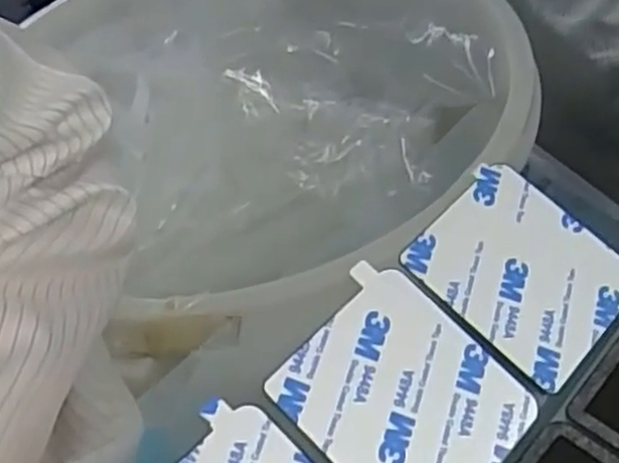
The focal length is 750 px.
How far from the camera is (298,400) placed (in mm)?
186

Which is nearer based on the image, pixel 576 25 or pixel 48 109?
pixel 48 109

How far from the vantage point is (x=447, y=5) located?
0.70 m

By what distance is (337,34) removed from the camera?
758mm

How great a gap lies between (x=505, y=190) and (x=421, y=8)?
55.5 centimetres

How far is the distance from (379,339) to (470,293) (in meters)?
0.03

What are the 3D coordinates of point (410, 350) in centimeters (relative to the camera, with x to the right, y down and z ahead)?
(2.6, 3.1, 19.5)

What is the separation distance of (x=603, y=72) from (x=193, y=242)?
15.23 inches

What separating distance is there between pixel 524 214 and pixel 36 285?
0.568 ft

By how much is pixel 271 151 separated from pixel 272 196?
40 mm

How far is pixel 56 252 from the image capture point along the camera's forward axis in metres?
0.28

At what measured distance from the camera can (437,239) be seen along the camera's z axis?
0.21 m

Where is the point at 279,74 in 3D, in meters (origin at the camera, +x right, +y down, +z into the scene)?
(-0.027, -0.140, 0.671)

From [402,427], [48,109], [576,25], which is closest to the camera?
[402,427]

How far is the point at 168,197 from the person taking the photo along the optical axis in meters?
0.66

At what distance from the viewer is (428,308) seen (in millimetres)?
200

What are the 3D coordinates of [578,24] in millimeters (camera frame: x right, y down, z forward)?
(233, -179, 630)

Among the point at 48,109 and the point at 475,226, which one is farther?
the point at 48,109

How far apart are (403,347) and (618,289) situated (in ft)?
0.22

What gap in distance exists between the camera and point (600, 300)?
20.8cm

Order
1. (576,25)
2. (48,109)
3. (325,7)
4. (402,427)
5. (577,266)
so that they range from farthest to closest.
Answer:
(325,7)
(576,25)
(48,109)
(577,266)
(402,427)

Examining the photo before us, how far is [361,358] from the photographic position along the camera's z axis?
0.19m

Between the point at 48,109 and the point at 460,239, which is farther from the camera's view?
the point at 48,109
